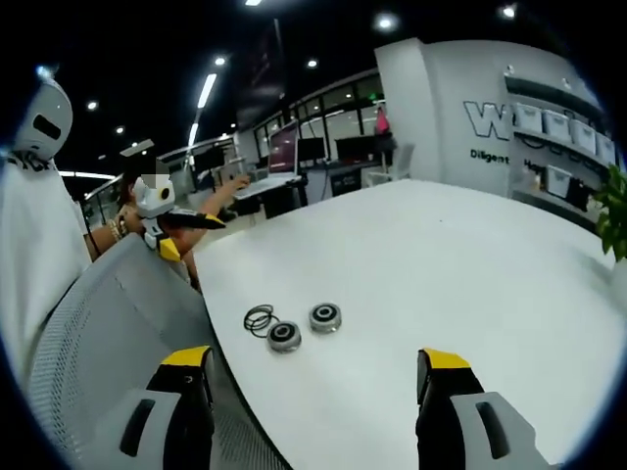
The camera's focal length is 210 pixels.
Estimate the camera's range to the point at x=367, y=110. Roughly 2.96 metres.
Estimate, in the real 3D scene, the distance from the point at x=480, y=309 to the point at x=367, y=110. Roughly 3.78 metres.
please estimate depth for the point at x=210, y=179 Roughly 3.47 metres.
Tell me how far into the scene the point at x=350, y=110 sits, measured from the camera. Roughly 3.21 metres.
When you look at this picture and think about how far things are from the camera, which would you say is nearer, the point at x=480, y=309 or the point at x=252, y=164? The point at x=480, y=309.
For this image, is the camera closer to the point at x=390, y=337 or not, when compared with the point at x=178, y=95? Yes.
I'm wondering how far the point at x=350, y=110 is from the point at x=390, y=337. Roughly 4.05 metres.
